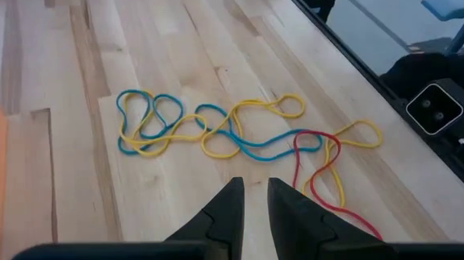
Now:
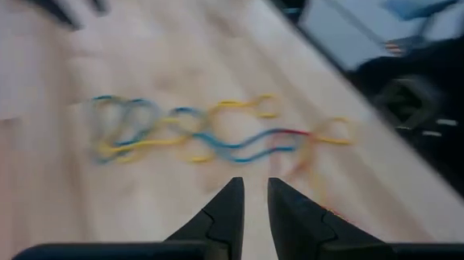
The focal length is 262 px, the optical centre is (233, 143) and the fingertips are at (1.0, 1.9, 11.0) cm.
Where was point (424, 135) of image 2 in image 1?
[450, 142]
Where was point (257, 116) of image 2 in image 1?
[281, 116]
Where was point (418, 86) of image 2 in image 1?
[452, 91]
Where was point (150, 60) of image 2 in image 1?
[176, 57]
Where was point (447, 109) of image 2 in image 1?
out of view
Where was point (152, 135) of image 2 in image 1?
[176, 130]
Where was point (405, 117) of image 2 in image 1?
[432, 123]
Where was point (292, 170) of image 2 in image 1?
[315, 170]
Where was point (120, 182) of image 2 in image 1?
[146, 174]
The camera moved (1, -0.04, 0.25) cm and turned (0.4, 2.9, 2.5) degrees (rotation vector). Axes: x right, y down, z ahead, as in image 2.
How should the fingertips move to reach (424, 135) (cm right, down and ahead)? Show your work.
Match in image 1: (450, 142)
Lens distortion: small
Without the rotation = (450, 142) rotated by (-0.4, -2.9, -2.5) degrees = (428, 135)
Disparity in x = 428 - 424 = 4 px, too small to triangulate
Depth ≈ 28.1 cm
Right of the camera ≈ 20.7 cm
Down from the camera ≈ -0.8 cm
From the fingertips = (right, down, depth) - fingertips = (20.7, -0.8, 28.1) - (1.0, 1.9, 11.0) = (19.7, -2.7, 17.1) cm
Between the fingers? no
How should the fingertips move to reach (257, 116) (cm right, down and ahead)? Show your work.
Match in image 1: (281, 116)
Lens distortion: small
Without the rotation = (281, 116) rotated by (-0.4, -2.9, -2.5) degrees = (266, 116)
Disparity in x = 266 - 257 = 9 px, too small to triangulate
Depth ≈ 28.4 cm
Right of the camera = (x - centre x) · depth / focal length = (257 - 233) · 28.4 / 262 = 2.6 cm
Down from the camera = (y - centre y) · depth / focal length = (116 - 143) · 28.4 / 262 = -2.9 cm
From the fingertips = (right, down, depth) - fingertips = (2.6, -2.9, 28.4) - (1.0, 1.9, 11.0) = (1.6, -4.8, 17.4) cm
Between the fingers? no
